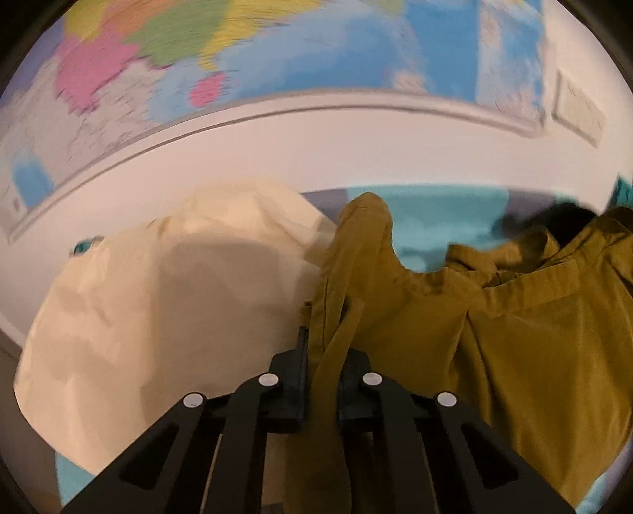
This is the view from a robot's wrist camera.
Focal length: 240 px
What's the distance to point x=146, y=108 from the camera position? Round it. 6 inches
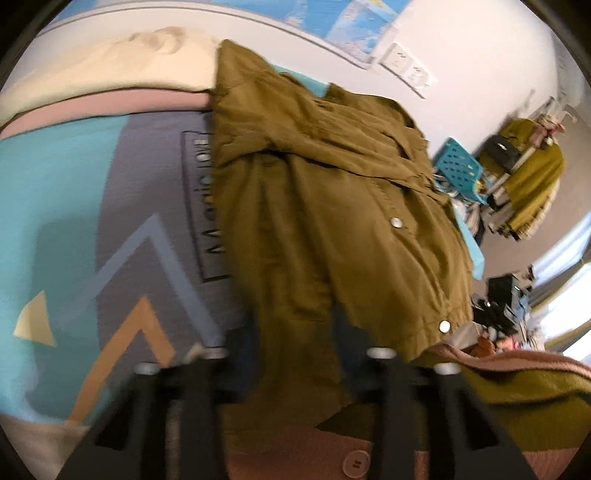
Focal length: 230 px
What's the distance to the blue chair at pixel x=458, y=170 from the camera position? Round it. 30 inches
